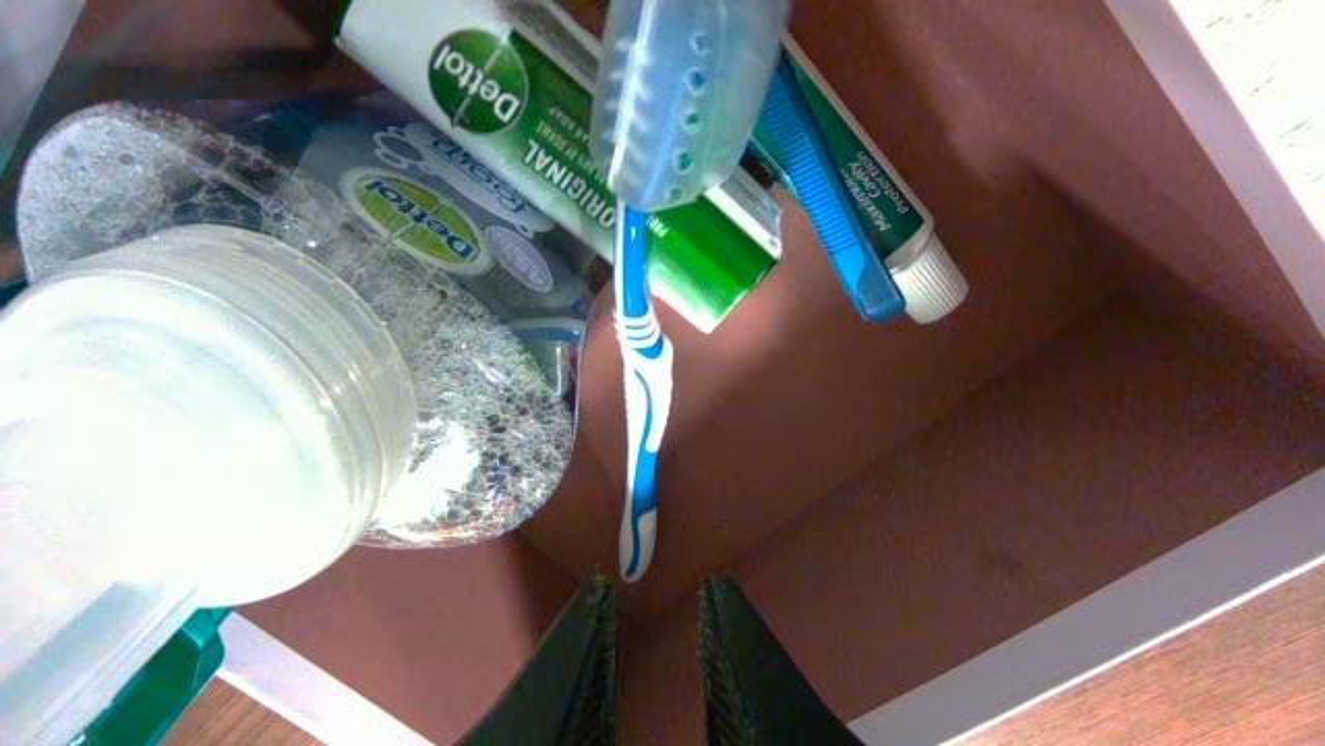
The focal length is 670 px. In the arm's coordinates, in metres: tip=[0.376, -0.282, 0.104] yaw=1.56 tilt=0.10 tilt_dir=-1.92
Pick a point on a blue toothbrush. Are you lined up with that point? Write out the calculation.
Blue toothbrush: at (646, 394)
Where the gripper would land: (697, 335)
Gap right in the image ≈ -0.009 m
Gap up in the image ≈ 0.004 m
Image right, in the arm's axes = (cos(yaw), sin(yaw)) = (cos(1.56), sin(1.56)) = (0.011, 1.000)
Image up, in the arm's axes = (-sin(yaw), cos(yaw)) = (-1.000, 0.011)
Move = gap right × image right + gap up × image up = -0.009 × (0.011, 1.000) + 0.004 × (-1.000, 0.011) = (-0.004, -0.009) m
Target = tip + move = (0.376, -0.282) + (-0.004, -0.009) = (0.372, -0.291) m
Length of the move = √((-0.004)² + (-0.009)²) = 0.010 m
Lined up (within 0.02 m)? 0.010 < 0.02, so yes
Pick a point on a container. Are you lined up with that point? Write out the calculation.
Container: at (974, 394)
Where the gripper would land: (697, 335)
Gap right in the image ≈ 0.081 m
Gap up in the image ≈ -0.015 m
Image right, in the arm's axes = (cos(yaw), sin(yaw)) = (cos(1.56), sin(1.56)) = (0.011, 1.000)
Image up, in the arm's axes = (-sin(yaw), cos(yaw)) = (-1.000, 0.011)
Move = gap right × image right + gap up × image up = 0.081 × (0.011, 1.000) + (-0.015) × (-1.000, 0.011) = (0.016, 0.081) m
Target = tip + move = (0.376, -0.282) + (0.016, 0.081) = (0.392, -0.201) m
Length of the move = √(0.016² + 0.081²) = 0.083 m
Lined up (within 0.02 m)? 0.083 ≥ 0.02, so no
